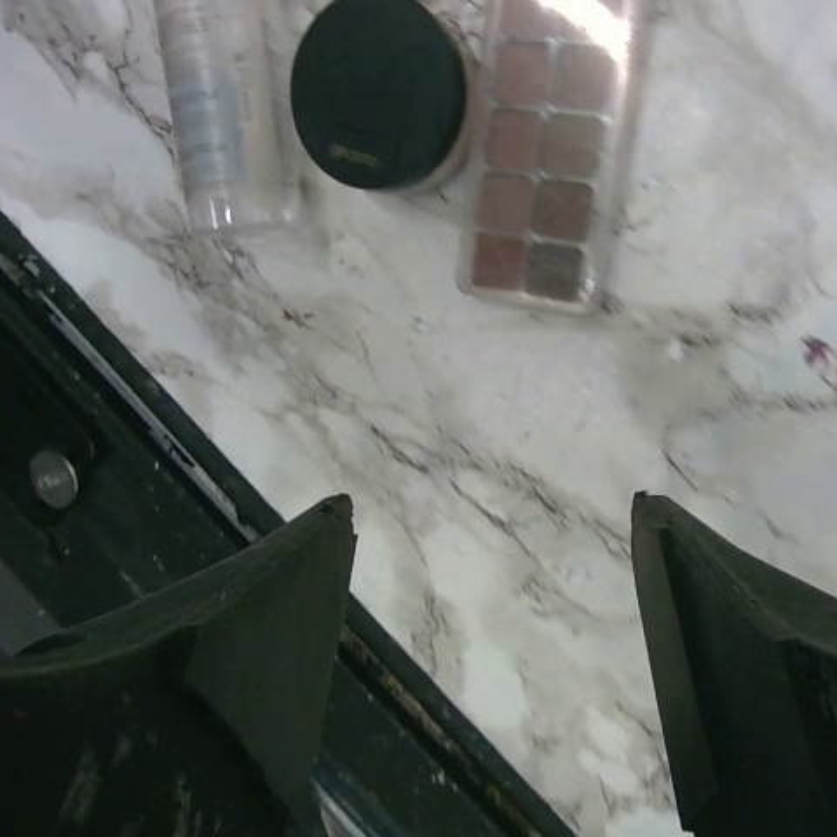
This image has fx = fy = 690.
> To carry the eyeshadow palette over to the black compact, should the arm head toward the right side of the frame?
no
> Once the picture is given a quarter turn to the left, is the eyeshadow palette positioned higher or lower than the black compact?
higher
